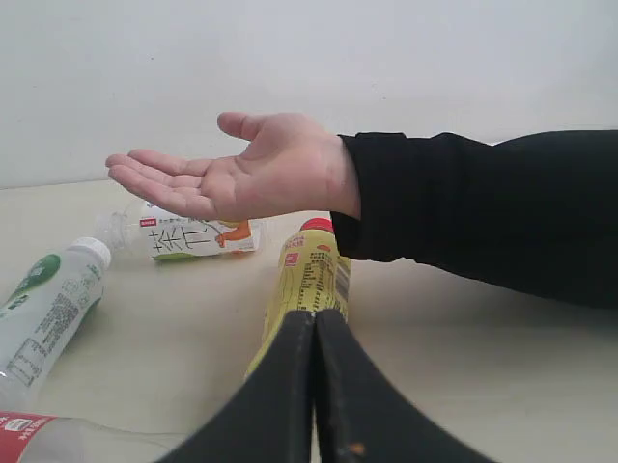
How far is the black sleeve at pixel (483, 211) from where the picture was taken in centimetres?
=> 27.7 cm
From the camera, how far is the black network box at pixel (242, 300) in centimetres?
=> can't see any black network box
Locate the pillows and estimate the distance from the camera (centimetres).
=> no pillows in this image
